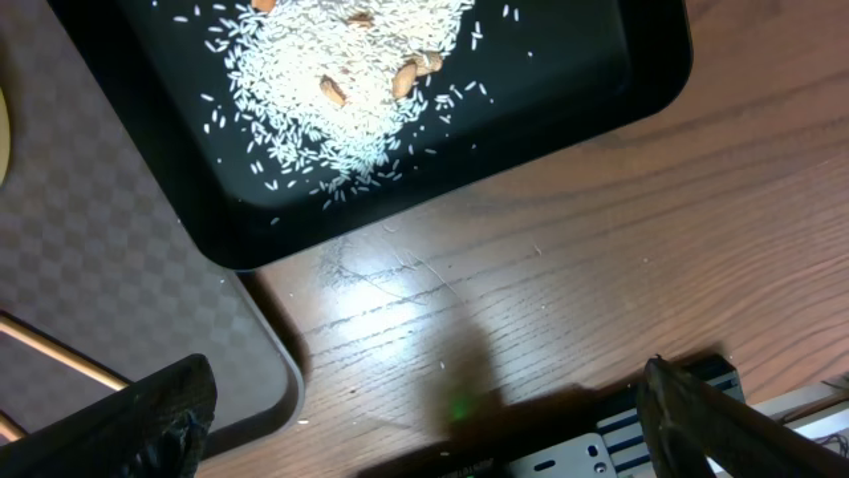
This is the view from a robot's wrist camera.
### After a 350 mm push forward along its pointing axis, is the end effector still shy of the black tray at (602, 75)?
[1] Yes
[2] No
[2]

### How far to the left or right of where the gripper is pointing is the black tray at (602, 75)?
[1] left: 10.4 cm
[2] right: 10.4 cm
[2]

